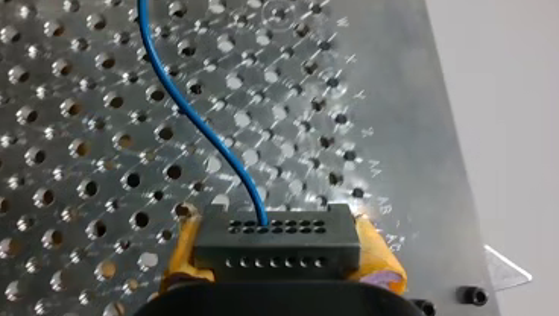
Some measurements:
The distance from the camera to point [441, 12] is 265 mm.
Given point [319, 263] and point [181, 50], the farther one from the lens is point [181, 50].
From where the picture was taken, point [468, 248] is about 244 mm away.
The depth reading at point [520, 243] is 265 mm.
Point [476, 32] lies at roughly 269 mm from the camera.
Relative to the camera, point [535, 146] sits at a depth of 271 mm.
